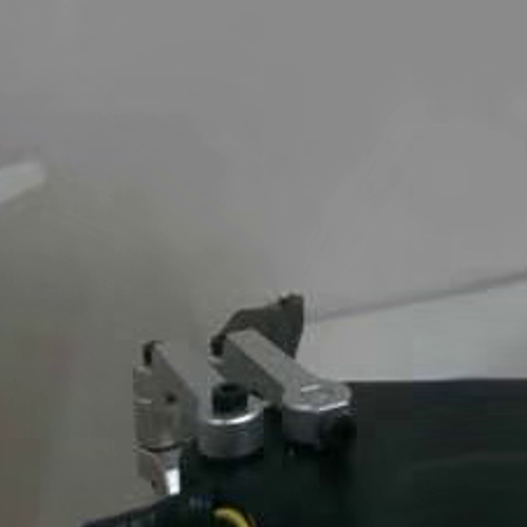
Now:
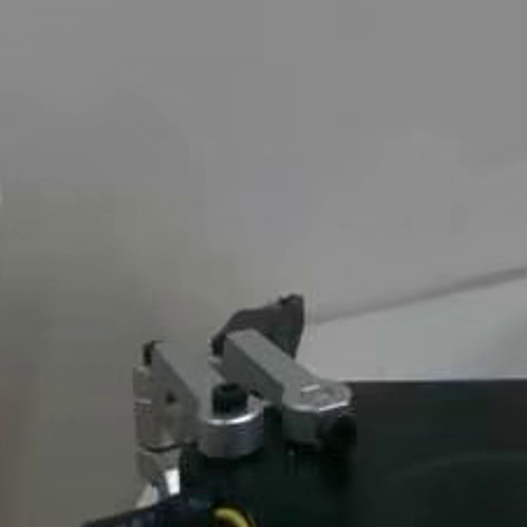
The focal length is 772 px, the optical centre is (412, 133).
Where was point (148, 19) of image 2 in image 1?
[190, 9]
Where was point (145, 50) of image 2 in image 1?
[186, 39]
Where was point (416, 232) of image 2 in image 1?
[449, 226]
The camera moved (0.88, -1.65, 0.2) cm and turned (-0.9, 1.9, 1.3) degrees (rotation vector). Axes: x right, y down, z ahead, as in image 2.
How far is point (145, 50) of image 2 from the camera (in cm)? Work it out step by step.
Same point in image 1: (186, 39)
Lens distortion: small
With the camera's turn undone = (186, 39) rotated by (0.9, -1.9, -1.3) degrees = (155, 31)
Shift in y = 31 - 50 = -19 px
Pixels from centre = 31 - 133 = -102 px
Depth = (focal length * move down - pixels from centre * move ahead) / shift = (772 * (-1.65) - (-102) * 0.2) / (-19) = (-1273.8 - (-20.4)) / (-19) = -1253.4 / (-19) = 66.0 cm
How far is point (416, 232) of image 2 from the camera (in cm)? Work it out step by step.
Same point in image 1: (449, 226)
Lens distortion: small
With the camera's turn undone = (449, 226) rotated by (0.9, -1.9, -1.3) degrees = (425, 213)
Shift in y = 213 - 232 = -19 px
Pixels from centre = 213 - 133 = 80 px
Depth = (focal length * move down - pixels from centre * move ahead) / shift = (772 * (-1.65) - 80 * 0.2) / (-19) = (-1273.8 - 16) / (-19) = -1289.8 / (-19) = 67.9 cm
